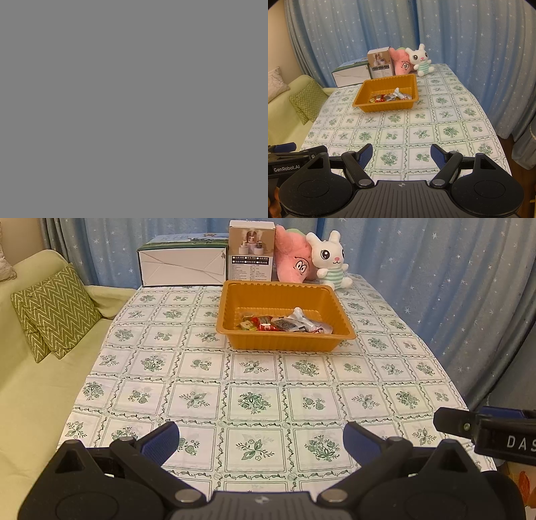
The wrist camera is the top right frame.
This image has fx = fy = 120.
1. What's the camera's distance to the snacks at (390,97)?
approx. 518 millimetres
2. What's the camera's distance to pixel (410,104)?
approx. 487 millimetres
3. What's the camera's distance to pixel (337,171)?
approx. 317 millimetres
